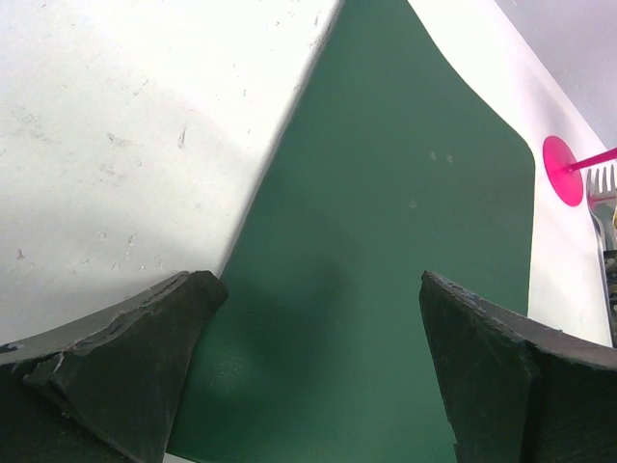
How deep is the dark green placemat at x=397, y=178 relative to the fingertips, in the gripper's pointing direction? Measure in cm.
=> 9.0
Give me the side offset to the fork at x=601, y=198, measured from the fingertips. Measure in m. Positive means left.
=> -0.300
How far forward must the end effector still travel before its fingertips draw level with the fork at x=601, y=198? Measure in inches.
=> 7.8
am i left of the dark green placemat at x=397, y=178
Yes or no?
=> Yes.
